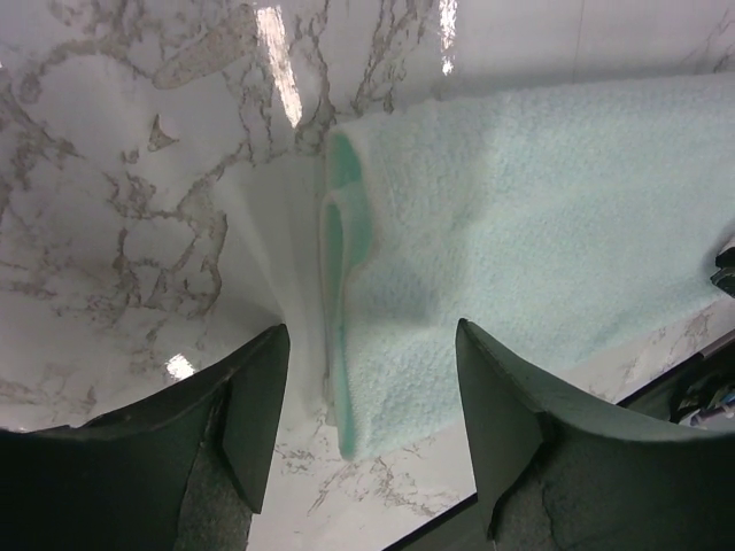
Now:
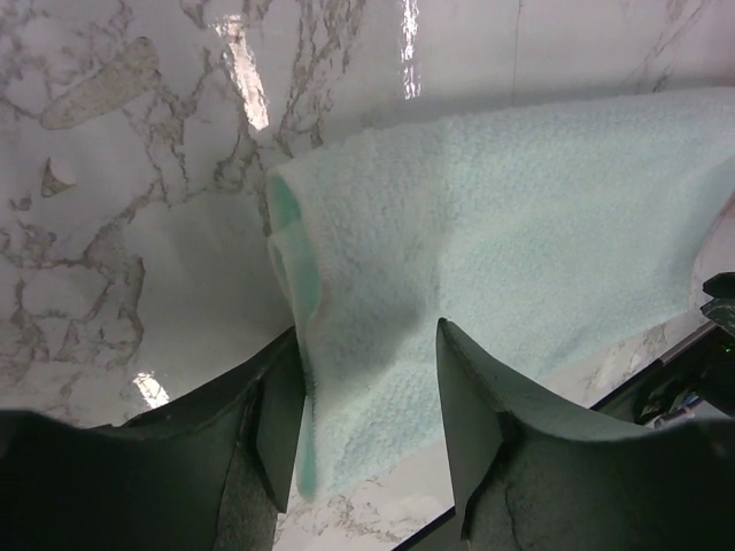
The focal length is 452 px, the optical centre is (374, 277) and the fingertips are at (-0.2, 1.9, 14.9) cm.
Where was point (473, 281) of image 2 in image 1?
[517, 256]
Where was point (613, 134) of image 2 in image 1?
[668, 114]
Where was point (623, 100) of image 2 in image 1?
[679, 79]
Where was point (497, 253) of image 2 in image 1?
[542, 228]
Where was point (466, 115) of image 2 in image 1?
[523, 90]
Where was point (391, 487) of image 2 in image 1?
[429, 460]
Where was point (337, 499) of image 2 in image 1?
[378, 467]
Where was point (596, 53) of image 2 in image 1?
[659, 30]
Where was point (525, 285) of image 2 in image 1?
[568, 264]
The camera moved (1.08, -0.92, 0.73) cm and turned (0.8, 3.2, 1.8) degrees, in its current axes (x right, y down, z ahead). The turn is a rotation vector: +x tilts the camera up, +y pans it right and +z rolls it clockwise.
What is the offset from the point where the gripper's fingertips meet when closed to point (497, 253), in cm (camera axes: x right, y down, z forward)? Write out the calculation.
Same point in image 1: (542, 228)
Lens distortion: small
Corrected for the turn = (542, 228) rotated by (-0.8, -3.2, -1.8) degrees = (512, 230)
Parallax in y = 230 - 253 = -23 px
Pixels from centre = 230 - 277 = -47 px
Depth = (focal length * move down - pixels from centre * move ahead) / parallax = (452 * (-0.92) - (-47) * 0.73) / (-23) = (-415.84 - (-34.31)) / (-23) = -381.53 / (-23) = 16.6 cm
Right of the camera = (x - centre x) * depth / focal length = (497 - 374) * 16.6 / 452 = 4.5 cm
Down from the camera = (y - centre y) * depth / focal length = (253 - 277) * 16.6 / 452 = -0.9 cm
Offset = (right, down, depth) - fingertips = (4.5, -0.9, 16.6) - (-0.2, 1.9, 14.9) = (4.7, -2.8, 1.7) cm
Is that point where the fingertips would close? no
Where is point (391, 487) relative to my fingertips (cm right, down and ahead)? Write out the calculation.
Same point in image 1: (429, 460)
Lens distortion: small
Corrected for the turn = (429, 460) rotated by (-0.8, -3.2, -1.8) degrees = (410, 465)
Parallax in y = 465 - 487 = -22 px
Pixels from centre = 465 - 277 = 188 px
Depth = (focal length * move down - pixels from centre * move ahead) / parallax = (452 * (-0.92) - 188 * 0.73) / (-22) = (-415.84 - 137.24) / (-22) = -553.08 / (-22) = 25.1 cm
Right of the camera = (x - centre x) * depth / focal length = (391 - 374) * 25.1 / 452 = 0.9 cm
Down from the camera = (y - centre y) * depth / focal length = (487 - 277) * 25.1 / 452 = 11.7 cm
Offset = (right, down, depth) - fingertips = (0.9, 11.7, 25.1) - (-0.2, 1.9, 14.9) = (1.1, 9.8, 10.2) cm
Is that point where the fingertips would close? no
